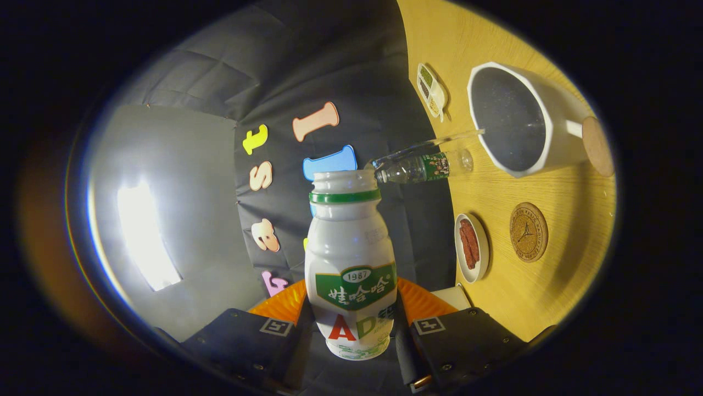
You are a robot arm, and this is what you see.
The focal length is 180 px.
Camera-to-spot at pixel (231, 279) range? A rough figure will do. Answer: 103 cm
Camera-to-spot at pixel (346, 201) range? A rough figure will do. Answer: 8 cm
Camera-to-spot at pixel (248, 149) range? A rough figure will do. Answer: 95 cm
Camera-to-spot at pixel (300, 196) range? A rough figure will do. Answer: 88 cm
Camera-to-spot at pixel (436, 214) range? A rough figure will do. Answer: 67 cm
